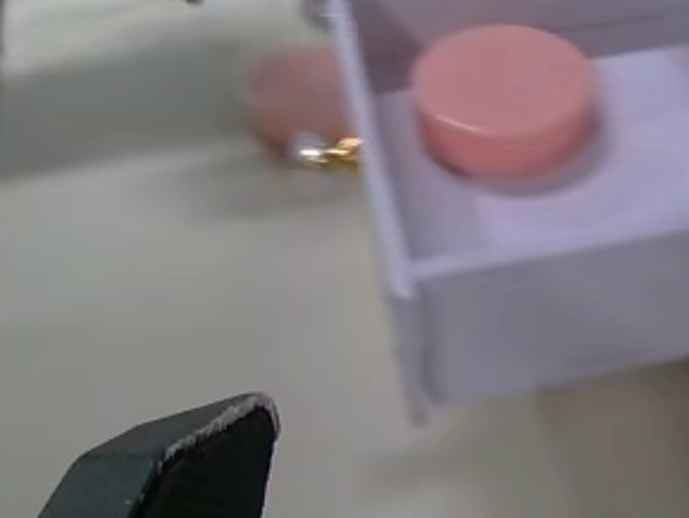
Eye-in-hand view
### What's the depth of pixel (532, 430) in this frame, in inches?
11.5 in

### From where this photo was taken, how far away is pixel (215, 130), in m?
0.419 m

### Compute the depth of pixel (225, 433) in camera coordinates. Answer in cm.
8.8 cm

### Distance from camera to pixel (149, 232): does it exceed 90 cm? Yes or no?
no

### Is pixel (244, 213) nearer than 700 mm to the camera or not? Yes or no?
yes

